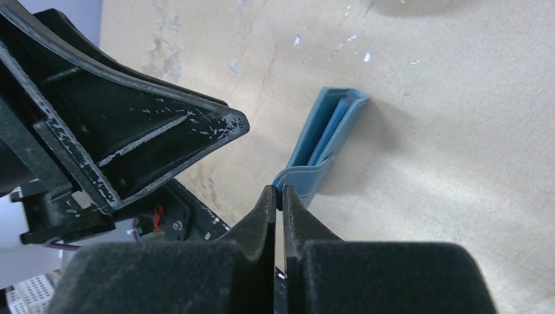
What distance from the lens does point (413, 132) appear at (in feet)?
0.703

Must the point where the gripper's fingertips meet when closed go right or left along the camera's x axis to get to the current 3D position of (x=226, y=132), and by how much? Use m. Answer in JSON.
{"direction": "left", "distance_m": 0.031}

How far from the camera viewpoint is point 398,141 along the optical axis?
0.222 m

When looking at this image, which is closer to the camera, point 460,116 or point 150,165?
point 150,165

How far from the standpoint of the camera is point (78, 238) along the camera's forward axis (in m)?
0.323

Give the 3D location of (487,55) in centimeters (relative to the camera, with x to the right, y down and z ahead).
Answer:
(13.3, -6.9, 18.2)

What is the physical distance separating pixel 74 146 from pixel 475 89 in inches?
9.19

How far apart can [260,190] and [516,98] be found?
0.231 metres

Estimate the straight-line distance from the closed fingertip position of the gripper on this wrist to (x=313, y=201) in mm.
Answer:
131

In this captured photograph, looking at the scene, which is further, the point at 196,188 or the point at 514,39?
the point at 196,188

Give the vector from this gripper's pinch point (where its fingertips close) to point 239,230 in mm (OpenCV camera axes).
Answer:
(-12, 6, -62)

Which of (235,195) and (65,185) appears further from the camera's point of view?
(235,195)

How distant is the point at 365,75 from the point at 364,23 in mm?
40

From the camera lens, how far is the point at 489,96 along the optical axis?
0.184m

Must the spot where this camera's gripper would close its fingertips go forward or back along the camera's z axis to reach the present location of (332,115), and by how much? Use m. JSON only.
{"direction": "forward", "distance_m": 0.029}

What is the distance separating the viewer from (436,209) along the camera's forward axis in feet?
0.693

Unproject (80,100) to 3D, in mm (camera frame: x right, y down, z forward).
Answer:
(-93, -28, 129)

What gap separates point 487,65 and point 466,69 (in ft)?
0.039

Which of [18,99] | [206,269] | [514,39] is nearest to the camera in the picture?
[206,269]

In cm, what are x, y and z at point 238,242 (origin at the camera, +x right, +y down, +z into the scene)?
(-1.2, 2.2, 7.7)

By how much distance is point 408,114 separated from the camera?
0.215 m

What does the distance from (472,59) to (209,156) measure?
28.4 centimetres

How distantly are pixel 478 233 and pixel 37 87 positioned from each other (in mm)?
263

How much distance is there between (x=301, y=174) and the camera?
157 mm

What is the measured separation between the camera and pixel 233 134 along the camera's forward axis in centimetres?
16.6

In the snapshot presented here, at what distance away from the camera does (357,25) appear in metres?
0.229

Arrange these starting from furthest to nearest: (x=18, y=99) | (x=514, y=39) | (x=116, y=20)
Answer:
(x=116, y=20) → (x=514, y=39) → (x=18, y=99)
